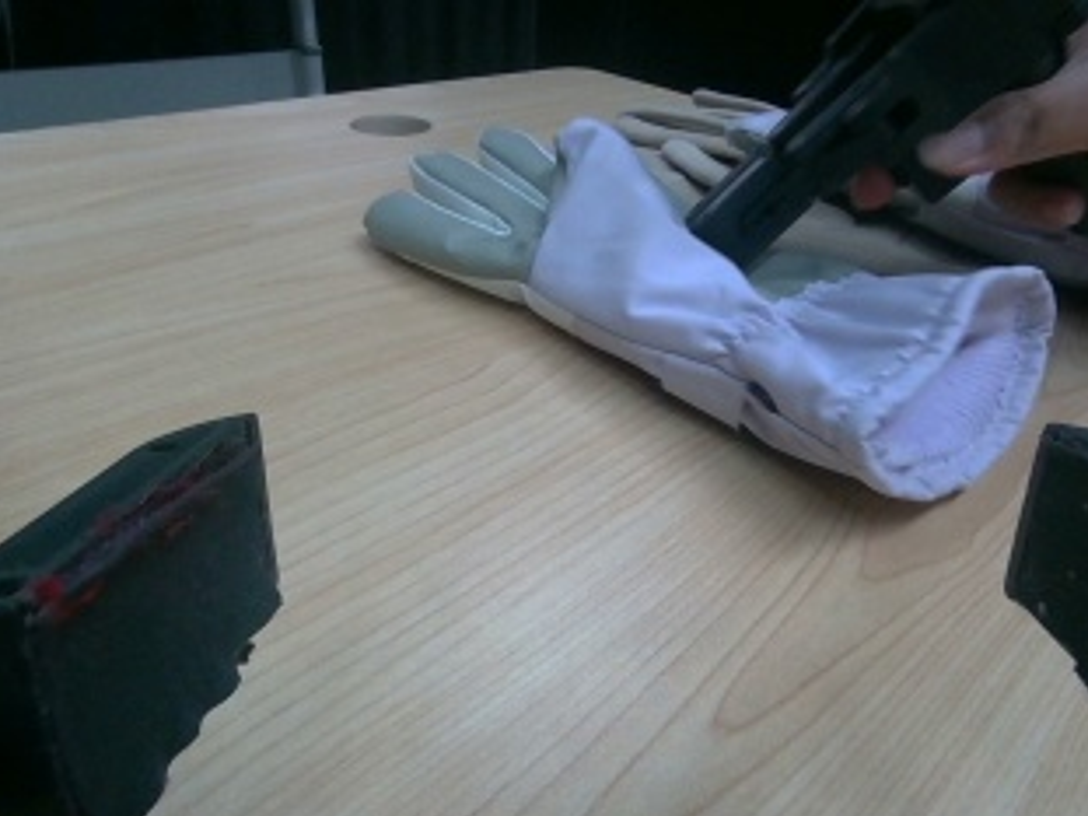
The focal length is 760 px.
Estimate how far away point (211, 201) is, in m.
0.343
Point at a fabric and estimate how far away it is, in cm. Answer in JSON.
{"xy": [872, 372], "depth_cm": 19.9}
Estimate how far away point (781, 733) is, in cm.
14.4
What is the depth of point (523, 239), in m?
0.271
